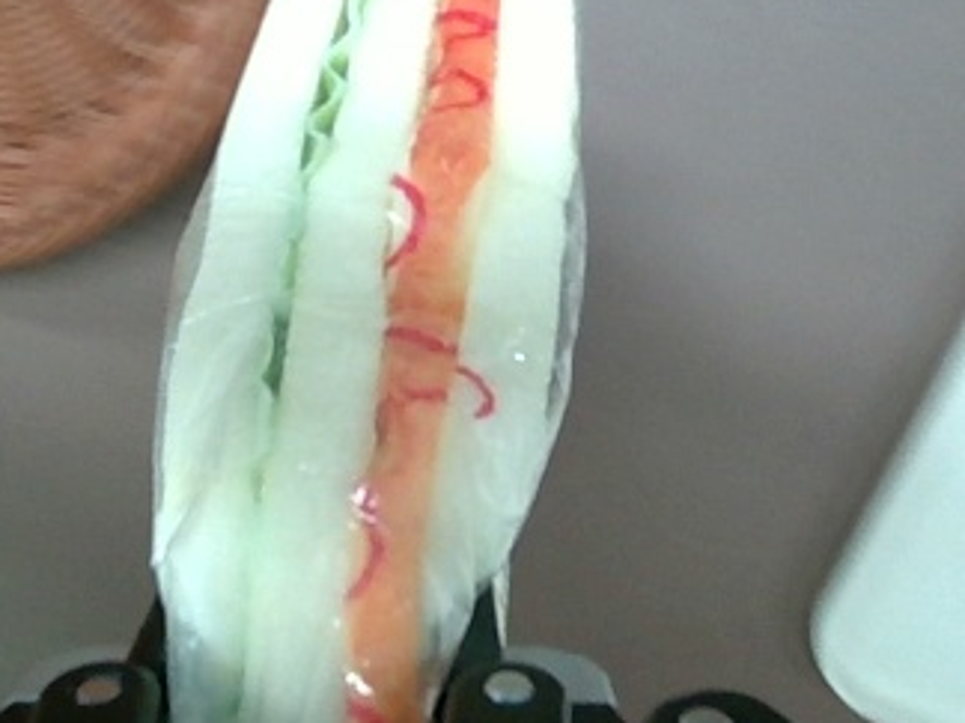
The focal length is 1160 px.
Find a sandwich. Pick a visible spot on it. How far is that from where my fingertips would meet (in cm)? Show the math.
Where the fingertips would meet: at (339, 593), depth ≈ 16.3 cm
Sandwich: at (373, 385), depth ≈ 14.2 cm
Forward = object depth − fingertip depth = 14.2 − 16.3 = -2.1 cm
Right of the fingertips ≈ 0.6 cm
Down from the fingertips ≈ -3.3 cm
Straight-line distance = √(forward² + right² + down²) = √((-2.1)² + 0.6² + (-3.3)²) = 4.0 cm
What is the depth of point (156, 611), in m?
0.134
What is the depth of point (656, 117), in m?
0.411
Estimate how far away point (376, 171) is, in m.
0.161
